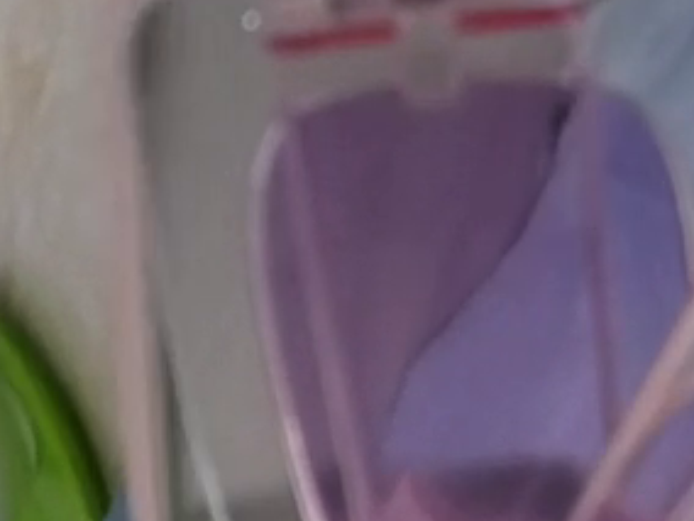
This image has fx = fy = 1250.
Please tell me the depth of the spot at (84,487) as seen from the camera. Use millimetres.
Roughly 458 mm.
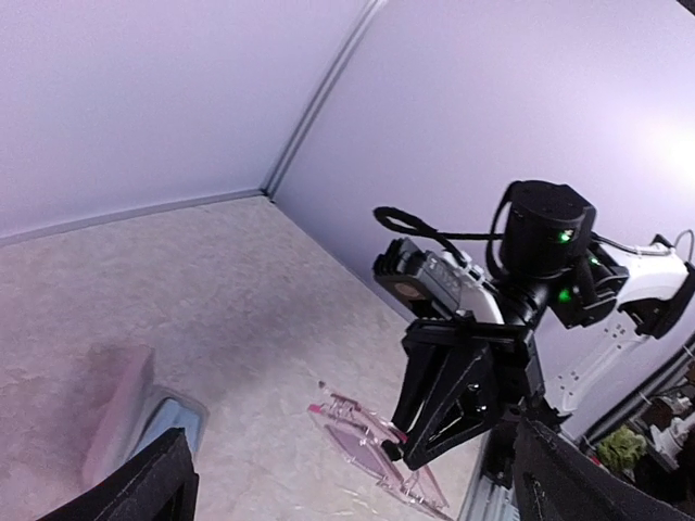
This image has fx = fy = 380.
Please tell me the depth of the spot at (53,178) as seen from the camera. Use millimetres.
Roughly 437 mm.
